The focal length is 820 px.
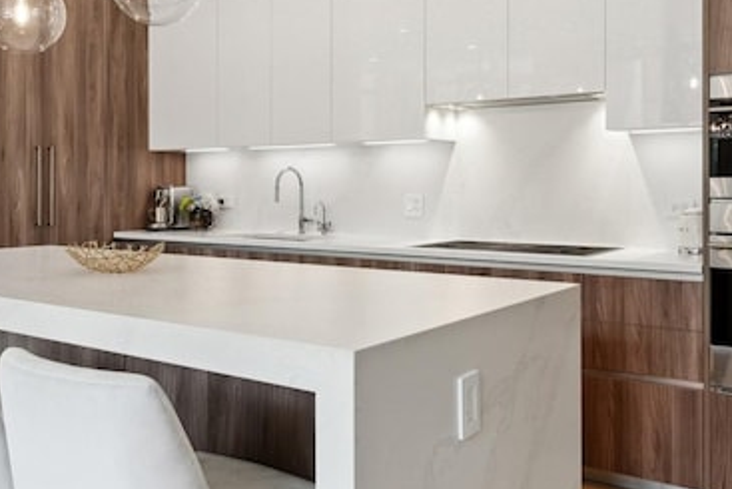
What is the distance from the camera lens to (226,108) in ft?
15.0

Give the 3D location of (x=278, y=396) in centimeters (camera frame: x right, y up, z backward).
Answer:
(-20, -34, -188)

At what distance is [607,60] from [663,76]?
23 cm

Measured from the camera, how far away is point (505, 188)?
3.96 m

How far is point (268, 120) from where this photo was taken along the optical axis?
440 centimetres

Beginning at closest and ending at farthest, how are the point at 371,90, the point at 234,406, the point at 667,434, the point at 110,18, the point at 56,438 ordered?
the point at 56,438, the point at 234,406, the point at 667,434, the point at 371,90, the point at 110,18

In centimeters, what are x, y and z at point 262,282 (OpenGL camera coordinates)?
(-26, -9, -205)

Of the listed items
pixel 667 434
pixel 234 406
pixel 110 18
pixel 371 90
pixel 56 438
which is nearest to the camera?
pixel 56 438

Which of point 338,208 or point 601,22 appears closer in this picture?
point 601,22

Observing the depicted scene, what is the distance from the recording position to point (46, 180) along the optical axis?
4.43 m

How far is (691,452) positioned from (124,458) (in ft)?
7.68

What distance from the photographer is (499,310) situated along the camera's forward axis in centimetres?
159

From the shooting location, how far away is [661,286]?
2981 mm

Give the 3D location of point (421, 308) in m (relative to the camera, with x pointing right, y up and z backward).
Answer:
(0.11, -0.12, -1.61)

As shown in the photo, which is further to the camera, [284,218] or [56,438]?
[284,218]

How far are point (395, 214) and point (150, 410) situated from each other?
10.4 feet

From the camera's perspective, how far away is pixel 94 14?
4623 mm

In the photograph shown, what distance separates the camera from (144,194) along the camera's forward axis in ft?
16.4

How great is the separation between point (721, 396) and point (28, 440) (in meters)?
2.37

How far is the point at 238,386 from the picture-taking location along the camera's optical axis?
195 centimetres

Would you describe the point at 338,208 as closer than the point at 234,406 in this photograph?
No

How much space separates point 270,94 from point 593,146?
1731 millimetres

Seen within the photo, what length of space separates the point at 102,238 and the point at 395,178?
1786mm
